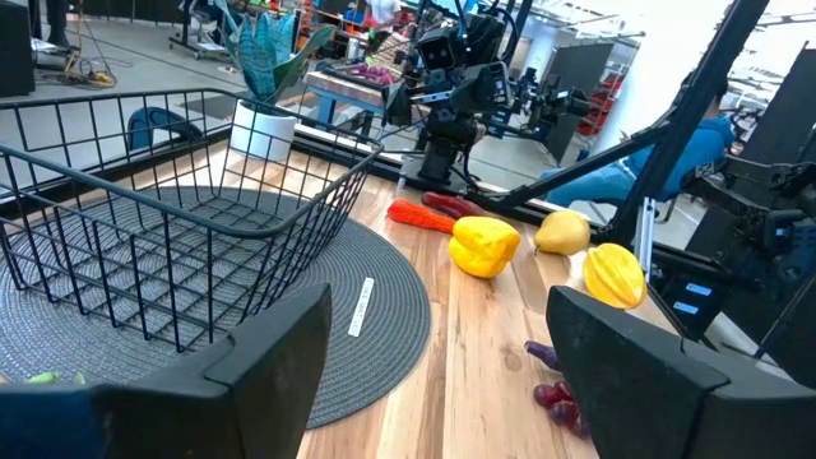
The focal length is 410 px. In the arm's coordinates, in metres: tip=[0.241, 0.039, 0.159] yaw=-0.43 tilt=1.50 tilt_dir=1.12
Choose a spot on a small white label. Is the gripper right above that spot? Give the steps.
Small white label: pixel (361, 307)
Spot straight below the gripper: below the image
Error right in the image ≈ -0.010 m
Error up in the image ≈ 0.234 m
Image right, in the arm's axes = (cos(yaw), sin(yaw)) = (cos(-0.43), sin(-0.43)) = (0.909, -0.417)
Image up, in the arm's axes = (-sin(yaw), cos(yaw)) = (0.417, 0.909)
Move = error right * image right + error up * image up = -0.010 * (0.909, -0.417) + 0.234 * (0.417, 0.909) = (0.088, 0.217) m
New position = tip + move = (0.241, 0.039) + (0.088, 0.217) = (0.329, 0.256) m
Length of the move = sqrt(0.088^2 + 0.217^2) = 0.234 m
Lined up (within 0.02 m)? 0.234 >= 0.02, so no
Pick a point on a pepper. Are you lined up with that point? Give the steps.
Pepper: pixel (486, 240)
Spot straight below the gripper: below the image
Error right in the image ≈ 0.117 m
Error up in the image ≈ 0.352 m
Image right, in the arm's axes = (cos(yaw), sin(yaw)) = (cos(-0.43), sin(-0.43)) = (0.909, -0.417)
Image up, in the arm's axes = (-sin(yaw), cos(yaw)) = (0.417, 0.909)
Move = error right * image right + error up * image up = 0.117 * (0.909, -0.417) + 0.352 * (0.417, 0.909) = (0.253, 0.271) m
New position = tip + move = (0.241, 0.039) + (0.253, 0.271) = (0.494, 0.310) m
Length of the move = sqrt(0.253^2 + 0.271^2) = 0.371 m
Lined up (within 0.02 m)? 0.371 >= 0.02, so no
